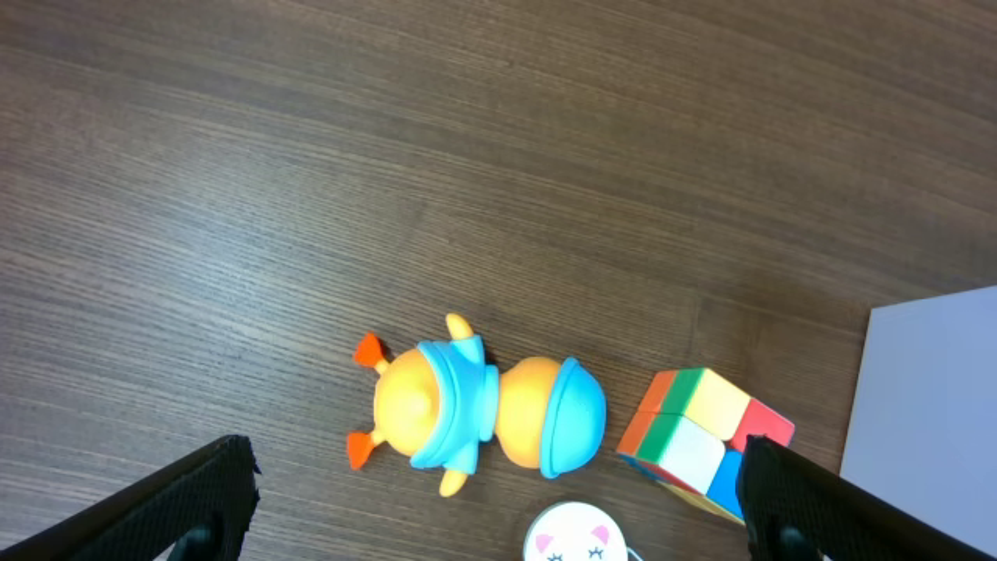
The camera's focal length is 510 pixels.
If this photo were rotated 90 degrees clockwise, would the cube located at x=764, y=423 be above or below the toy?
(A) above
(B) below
(B)
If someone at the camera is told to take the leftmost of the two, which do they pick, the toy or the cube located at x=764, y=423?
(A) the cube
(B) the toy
(B)
